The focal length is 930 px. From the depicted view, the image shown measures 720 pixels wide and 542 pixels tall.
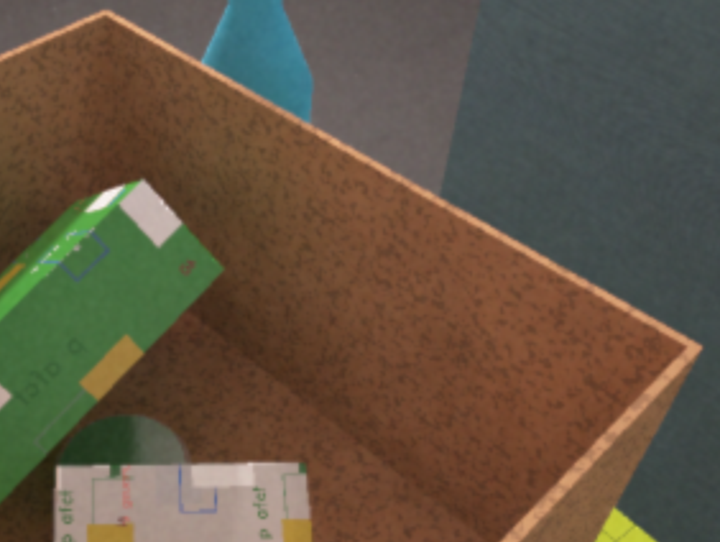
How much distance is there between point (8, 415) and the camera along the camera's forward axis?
1.415ft

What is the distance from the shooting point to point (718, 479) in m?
1.020

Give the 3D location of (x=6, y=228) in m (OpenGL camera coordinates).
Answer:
(-0.236, 0.029, -0.597)

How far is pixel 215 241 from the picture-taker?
62.0 cm

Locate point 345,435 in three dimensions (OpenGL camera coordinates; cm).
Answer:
(-1.0, -11.1, -62.5)

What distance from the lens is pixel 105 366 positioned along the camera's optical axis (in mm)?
455

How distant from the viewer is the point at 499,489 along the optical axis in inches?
21.42

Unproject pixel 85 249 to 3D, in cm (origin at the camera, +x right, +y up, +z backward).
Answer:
(-13.7, 1.1, -45.0)

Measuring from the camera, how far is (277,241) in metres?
0.572

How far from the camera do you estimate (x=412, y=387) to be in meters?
0.552

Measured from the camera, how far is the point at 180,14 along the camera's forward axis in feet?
7.618

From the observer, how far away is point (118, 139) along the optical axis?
641mm
